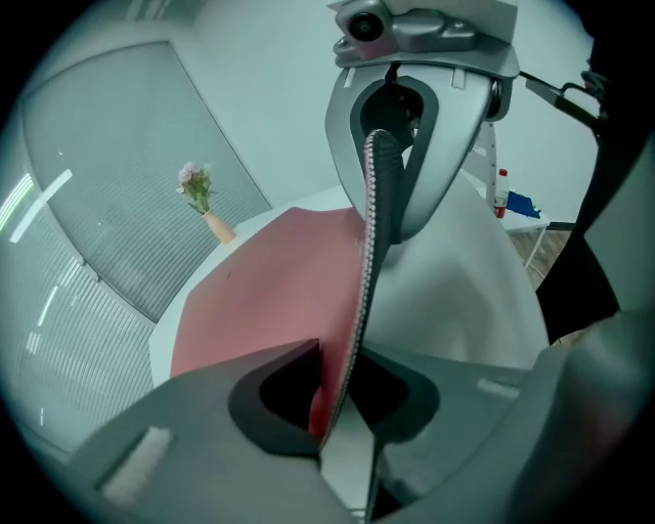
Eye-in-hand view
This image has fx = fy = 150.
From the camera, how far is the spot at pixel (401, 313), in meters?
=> approximately 0.128 m
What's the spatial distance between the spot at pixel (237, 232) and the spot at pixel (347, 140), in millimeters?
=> approximately 601 mm
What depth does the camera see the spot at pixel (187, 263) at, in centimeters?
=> approximately 68.3 cm
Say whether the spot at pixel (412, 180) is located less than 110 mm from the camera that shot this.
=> yes
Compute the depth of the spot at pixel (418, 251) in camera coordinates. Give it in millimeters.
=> approximately 166 mm
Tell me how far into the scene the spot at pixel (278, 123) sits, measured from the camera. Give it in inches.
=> approximately 28.0 in
